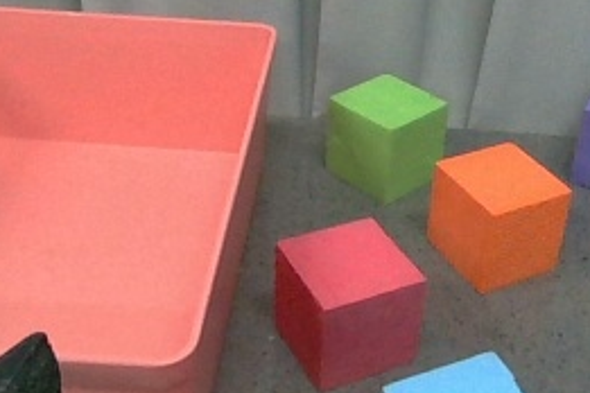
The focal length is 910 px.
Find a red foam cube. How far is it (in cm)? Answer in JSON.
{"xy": [351, 299], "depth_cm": 44.5}
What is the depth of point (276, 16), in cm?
67.8
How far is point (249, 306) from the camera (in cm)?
52.5
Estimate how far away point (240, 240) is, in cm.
51.3
